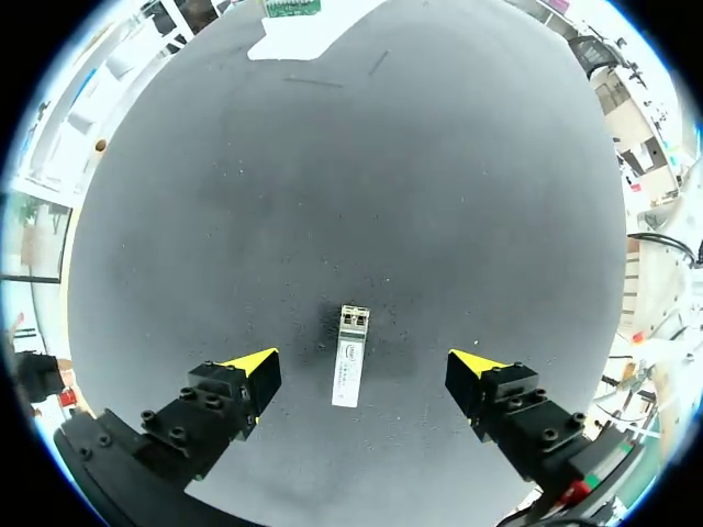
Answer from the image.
The distance between the lens and the optical module near 348,372 is 11.2 cm.
From the viewpoint of this photo, the point at 261,323 is 11.7 cm away.
The camera sees the point at 265,318 at a depth of 11.7 cm.
Measured from the camera, the point at 428,337 is 11.8 cm away.
From where the picture was taken, the point at 525,259 is about 12.4 cm away.
distance from the optical module near 348,372 to the point at 224,189 is roughly 13.4 cm
A straight line from the point at 261,323 to the point at 428,337 would be 9.2 cm long.
